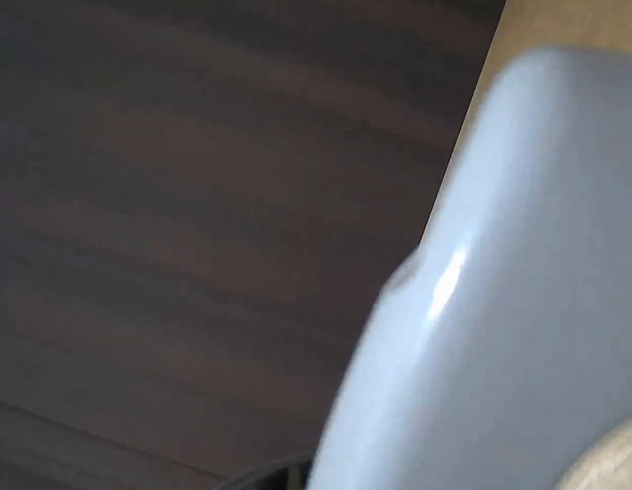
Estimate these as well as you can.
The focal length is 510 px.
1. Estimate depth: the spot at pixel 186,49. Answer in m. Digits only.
1.105
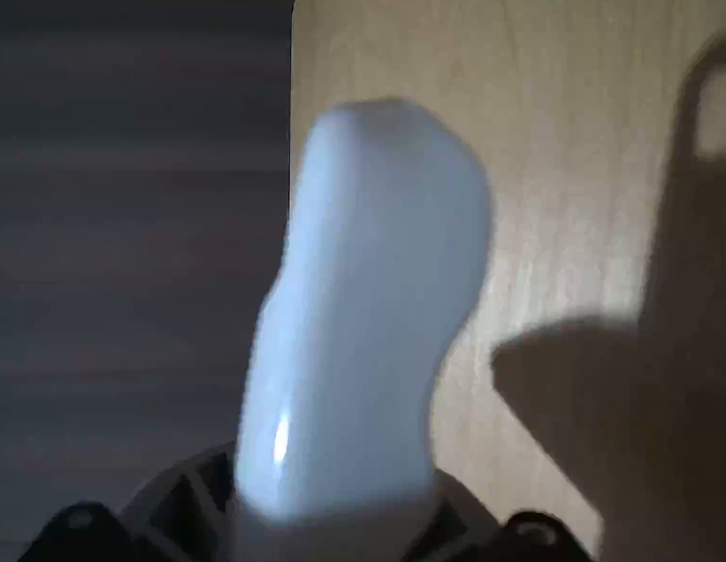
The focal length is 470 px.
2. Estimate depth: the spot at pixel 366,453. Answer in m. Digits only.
0.075
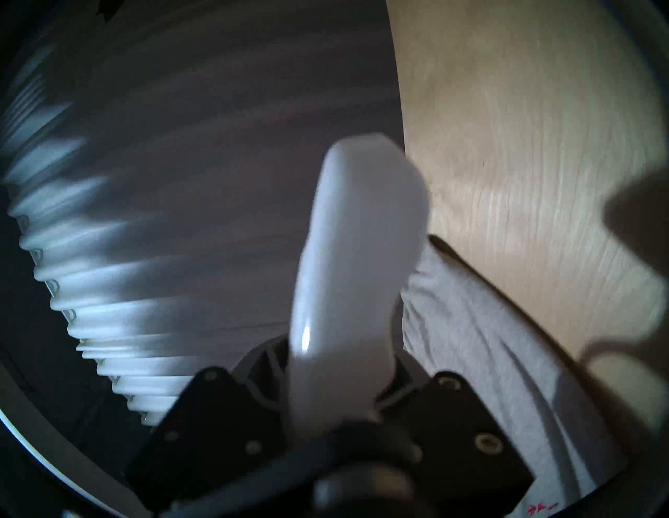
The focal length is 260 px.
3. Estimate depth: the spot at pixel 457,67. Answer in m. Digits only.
0.202
